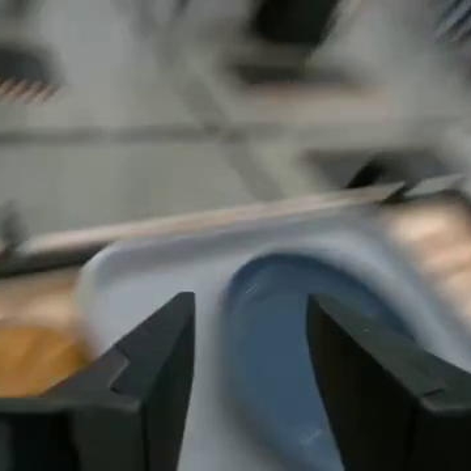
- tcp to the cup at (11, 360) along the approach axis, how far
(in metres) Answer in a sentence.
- The forward distance from the fingertips along the tool axis to the cup at (11, 360) is 0.19 m.
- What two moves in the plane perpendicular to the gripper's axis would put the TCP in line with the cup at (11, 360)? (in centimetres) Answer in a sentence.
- It's 18 cm to the left and 15 cm down in the gripper's frame.
